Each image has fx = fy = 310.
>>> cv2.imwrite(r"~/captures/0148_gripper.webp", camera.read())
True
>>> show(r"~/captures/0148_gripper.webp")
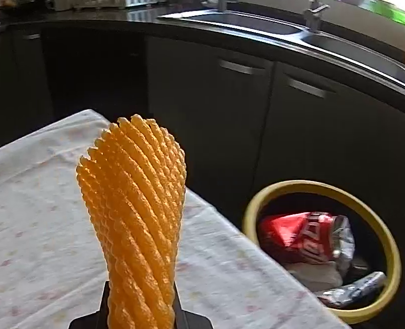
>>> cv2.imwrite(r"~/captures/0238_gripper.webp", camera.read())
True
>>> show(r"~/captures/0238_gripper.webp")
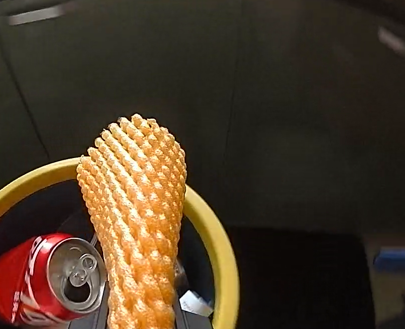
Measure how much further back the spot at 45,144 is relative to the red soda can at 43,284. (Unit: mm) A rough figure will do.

about 465 millimeters

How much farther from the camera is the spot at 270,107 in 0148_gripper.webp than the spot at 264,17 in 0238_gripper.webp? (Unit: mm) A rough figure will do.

334 millimeters

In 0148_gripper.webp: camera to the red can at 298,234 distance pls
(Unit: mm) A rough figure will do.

about 381 millimeters

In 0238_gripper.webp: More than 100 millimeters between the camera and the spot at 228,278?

yep

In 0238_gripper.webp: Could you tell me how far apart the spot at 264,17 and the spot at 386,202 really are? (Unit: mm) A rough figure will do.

about 654 millimeters

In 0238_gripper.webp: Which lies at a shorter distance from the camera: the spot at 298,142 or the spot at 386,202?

the spot at 298,142

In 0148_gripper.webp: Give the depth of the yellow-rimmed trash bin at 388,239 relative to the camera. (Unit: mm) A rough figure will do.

about 380 millimeters

